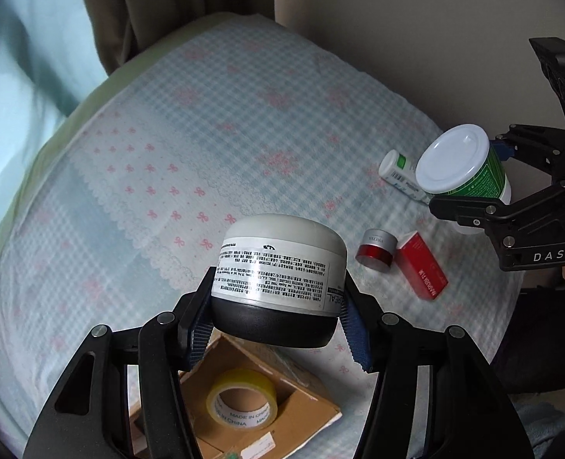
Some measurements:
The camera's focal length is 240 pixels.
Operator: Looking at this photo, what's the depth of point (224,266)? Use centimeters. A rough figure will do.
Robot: Around 9 cm.
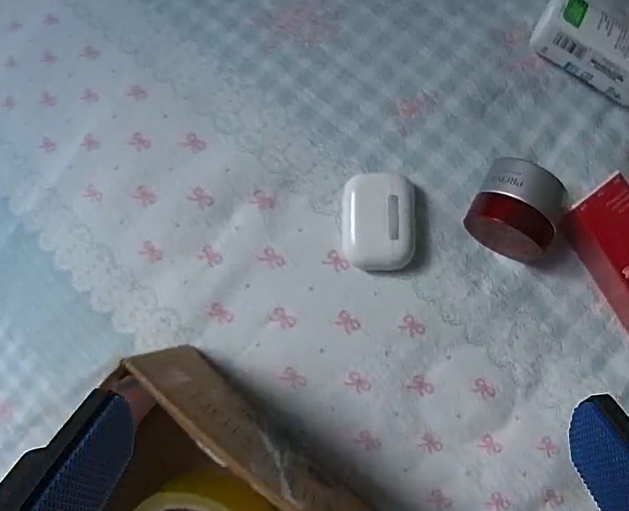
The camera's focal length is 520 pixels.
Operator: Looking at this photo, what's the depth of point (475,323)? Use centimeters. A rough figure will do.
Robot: Around 31 cm.
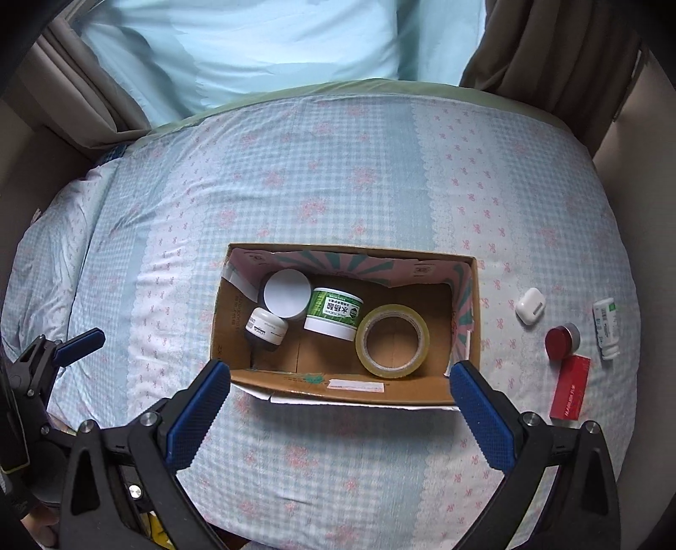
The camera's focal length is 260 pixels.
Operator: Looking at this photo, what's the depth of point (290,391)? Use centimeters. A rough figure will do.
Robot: Around 27 cm.
